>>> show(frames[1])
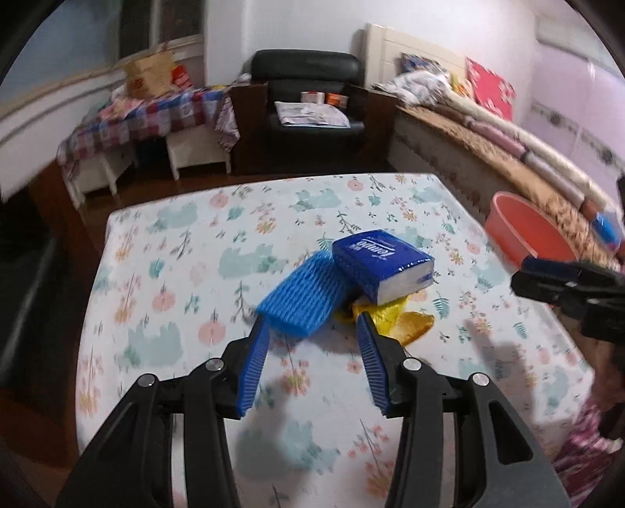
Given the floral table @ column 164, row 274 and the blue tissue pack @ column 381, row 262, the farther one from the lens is the floral table.
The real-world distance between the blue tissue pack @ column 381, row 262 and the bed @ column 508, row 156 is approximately 39 inches.
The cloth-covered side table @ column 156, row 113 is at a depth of 36 inches.
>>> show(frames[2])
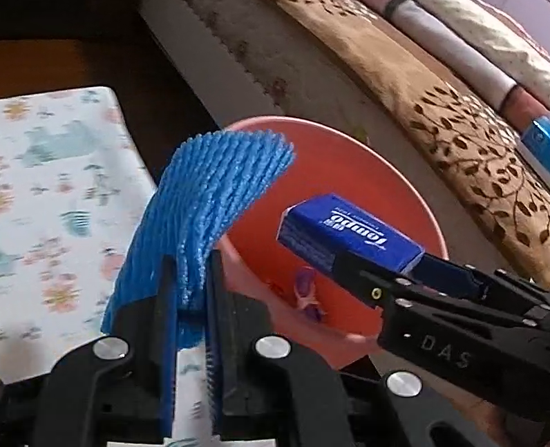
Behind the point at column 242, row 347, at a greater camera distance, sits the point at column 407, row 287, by 4 inches.
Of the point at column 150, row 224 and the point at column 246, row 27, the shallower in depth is the point at column 150, row 224.
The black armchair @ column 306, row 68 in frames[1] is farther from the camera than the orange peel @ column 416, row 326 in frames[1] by 44 inches.
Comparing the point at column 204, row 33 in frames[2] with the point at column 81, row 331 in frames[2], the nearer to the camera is the point at column 81, row 331 in frames[2].
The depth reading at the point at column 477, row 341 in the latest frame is 5 inches.
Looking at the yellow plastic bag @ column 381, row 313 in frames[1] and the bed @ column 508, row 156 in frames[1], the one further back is the bed.
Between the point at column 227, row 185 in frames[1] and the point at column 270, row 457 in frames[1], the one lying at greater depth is the point at column 227, row 185 in frames[1].
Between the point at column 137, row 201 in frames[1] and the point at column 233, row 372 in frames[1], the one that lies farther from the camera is the point at column 137, row 201 in frames[1].
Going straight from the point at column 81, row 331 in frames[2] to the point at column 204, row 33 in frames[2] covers 38 inches.
